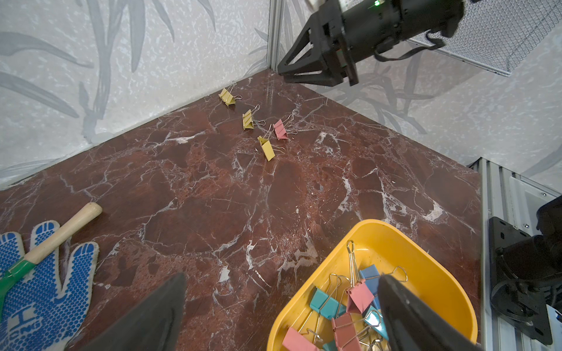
For the fingertips to be even with the pink clip at x=279, y=128, the arm must advance 43 cm.
